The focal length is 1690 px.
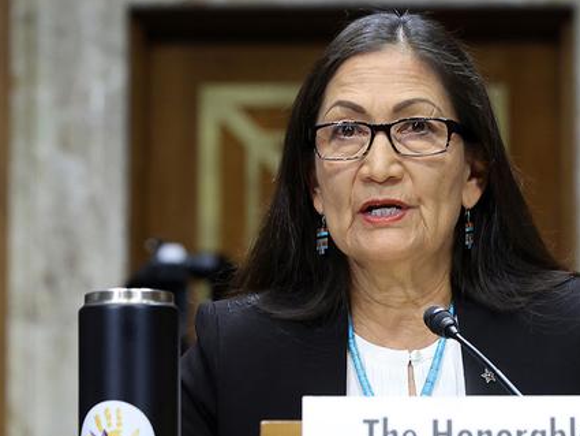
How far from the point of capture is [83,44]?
15.0ft

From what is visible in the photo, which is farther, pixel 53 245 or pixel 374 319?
pixel 53 245

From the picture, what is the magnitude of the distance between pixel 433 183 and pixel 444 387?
30cm

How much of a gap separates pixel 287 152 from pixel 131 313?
95 cm

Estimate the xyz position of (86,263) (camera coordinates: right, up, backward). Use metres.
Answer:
(-0.54, -0.12, -4.52)

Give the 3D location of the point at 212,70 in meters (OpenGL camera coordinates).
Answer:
(-0.23, 0.43, -4.92)

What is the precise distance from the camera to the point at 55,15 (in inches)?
180

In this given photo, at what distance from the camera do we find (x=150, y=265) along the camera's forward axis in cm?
408

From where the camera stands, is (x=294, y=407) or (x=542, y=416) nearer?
(x=542, y=416)

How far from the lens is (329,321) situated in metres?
2.50

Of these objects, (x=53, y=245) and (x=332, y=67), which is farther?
(x=53, y=245)

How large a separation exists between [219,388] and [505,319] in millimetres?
430

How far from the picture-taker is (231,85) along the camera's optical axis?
16.2ft

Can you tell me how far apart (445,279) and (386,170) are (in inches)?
9.8

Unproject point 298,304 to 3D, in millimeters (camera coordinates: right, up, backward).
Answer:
(12, -129, -2545)

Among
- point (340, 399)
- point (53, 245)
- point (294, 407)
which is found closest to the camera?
point (340, 399)

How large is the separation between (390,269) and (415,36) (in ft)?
1.21

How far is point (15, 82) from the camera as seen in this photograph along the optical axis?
4523mm

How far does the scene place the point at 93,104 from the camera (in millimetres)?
4575

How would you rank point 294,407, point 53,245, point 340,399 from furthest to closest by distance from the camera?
point 53,245 → point 294,407 → point 340,399

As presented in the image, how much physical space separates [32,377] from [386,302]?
2.12m

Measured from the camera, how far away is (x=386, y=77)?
250cm

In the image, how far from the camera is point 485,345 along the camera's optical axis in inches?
95.5
